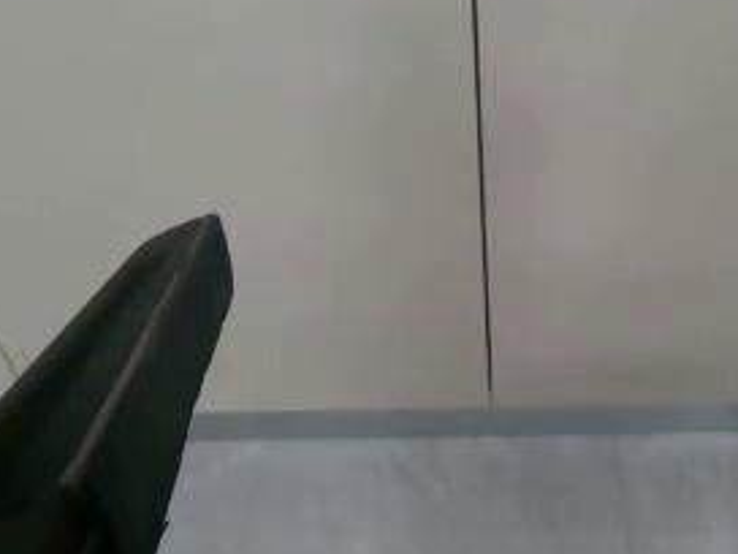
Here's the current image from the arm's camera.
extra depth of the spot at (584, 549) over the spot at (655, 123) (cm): 24
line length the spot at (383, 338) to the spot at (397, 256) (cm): 10
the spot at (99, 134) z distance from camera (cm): 65
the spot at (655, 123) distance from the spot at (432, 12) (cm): 17
